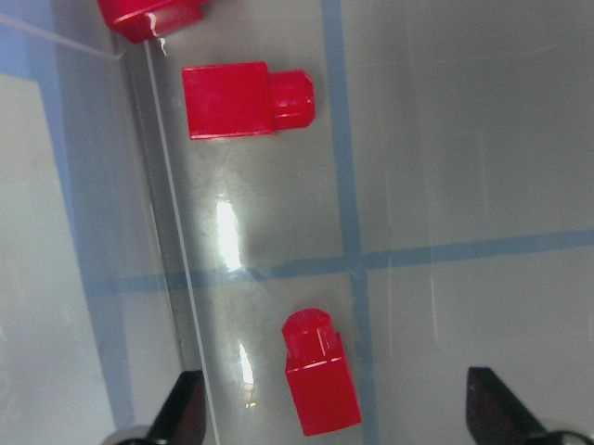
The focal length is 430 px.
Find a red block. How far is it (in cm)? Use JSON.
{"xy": [316, 371], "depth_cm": 20.8}
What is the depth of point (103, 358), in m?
0.177
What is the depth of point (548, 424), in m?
0.253
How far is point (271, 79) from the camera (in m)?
0.195
